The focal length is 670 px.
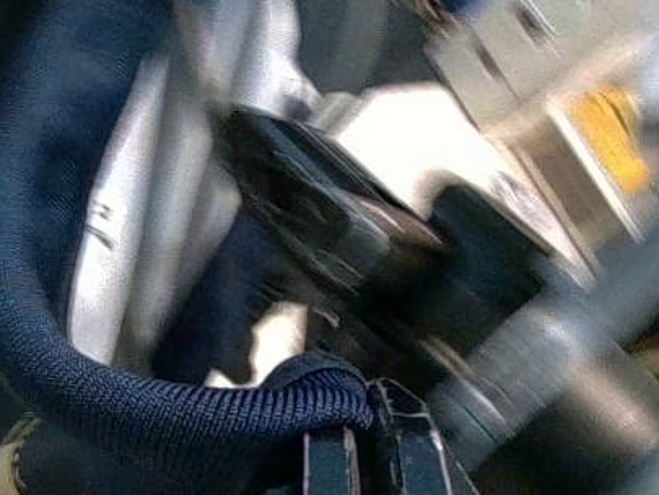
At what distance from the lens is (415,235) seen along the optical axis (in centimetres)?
13.3

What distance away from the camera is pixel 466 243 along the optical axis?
13.6 cm

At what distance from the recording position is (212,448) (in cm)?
8.2

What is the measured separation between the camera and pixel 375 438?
3.25 inches

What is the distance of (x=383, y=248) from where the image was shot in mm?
130

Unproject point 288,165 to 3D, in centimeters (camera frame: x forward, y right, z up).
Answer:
(13.8, -0.9, 1.7)

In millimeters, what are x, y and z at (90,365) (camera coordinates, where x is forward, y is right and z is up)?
(91, -34, -17)

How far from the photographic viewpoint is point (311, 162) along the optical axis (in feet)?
0.45

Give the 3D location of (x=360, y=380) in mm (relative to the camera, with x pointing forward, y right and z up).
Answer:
(92, 4, -19)

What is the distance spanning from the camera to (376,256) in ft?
0.43

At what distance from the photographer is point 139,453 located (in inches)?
3.29

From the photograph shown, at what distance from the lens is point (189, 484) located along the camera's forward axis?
0.274 feet
